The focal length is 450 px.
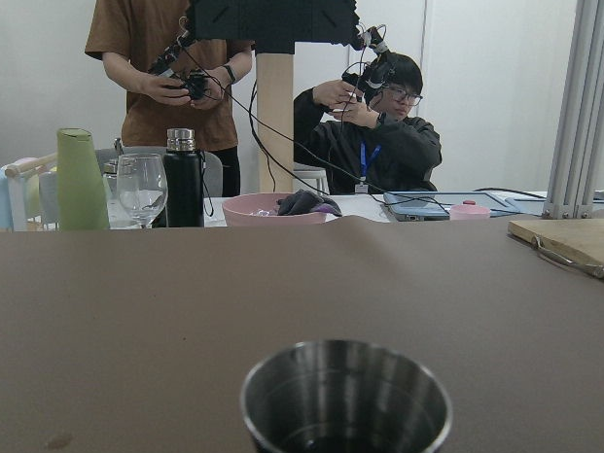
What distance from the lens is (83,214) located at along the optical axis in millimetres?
673

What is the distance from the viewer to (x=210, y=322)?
0.378 metres

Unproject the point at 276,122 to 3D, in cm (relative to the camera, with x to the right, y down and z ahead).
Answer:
(-6.8, -27.7, 121.2)

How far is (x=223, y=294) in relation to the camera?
0.431 meters

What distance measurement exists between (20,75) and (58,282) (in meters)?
2.253

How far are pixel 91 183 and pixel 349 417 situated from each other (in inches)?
25.55

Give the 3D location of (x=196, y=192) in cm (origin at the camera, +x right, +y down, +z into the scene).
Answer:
(-19.6, -6.3, 84.7)

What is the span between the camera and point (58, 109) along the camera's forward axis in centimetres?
229.7

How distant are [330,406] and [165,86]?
1.377 metres

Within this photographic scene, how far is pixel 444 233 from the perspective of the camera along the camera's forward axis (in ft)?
2.091

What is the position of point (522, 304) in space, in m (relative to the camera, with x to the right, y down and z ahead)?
(0.205, 0.073, 0.418)

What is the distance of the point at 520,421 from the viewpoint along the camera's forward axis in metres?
0.266

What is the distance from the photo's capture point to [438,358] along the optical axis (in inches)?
12.98

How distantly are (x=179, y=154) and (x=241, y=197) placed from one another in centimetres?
14.6

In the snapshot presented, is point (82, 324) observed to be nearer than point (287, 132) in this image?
Yes

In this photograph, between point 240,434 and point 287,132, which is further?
point 287,132

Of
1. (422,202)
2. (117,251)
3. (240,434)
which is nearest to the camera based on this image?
(240,434)

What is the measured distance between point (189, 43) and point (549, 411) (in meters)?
1.198

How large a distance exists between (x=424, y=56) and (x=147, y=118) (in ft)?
5.653

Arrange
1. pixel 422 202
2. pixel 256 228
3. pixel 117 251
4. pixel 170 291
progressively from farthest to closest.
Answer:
pixel 422 202
pixel 256 228
pixel 117 251
pixel 170 291

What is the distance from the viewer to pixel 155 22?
1443 mm

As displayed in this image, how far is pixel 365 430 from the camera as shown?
0.398 feet
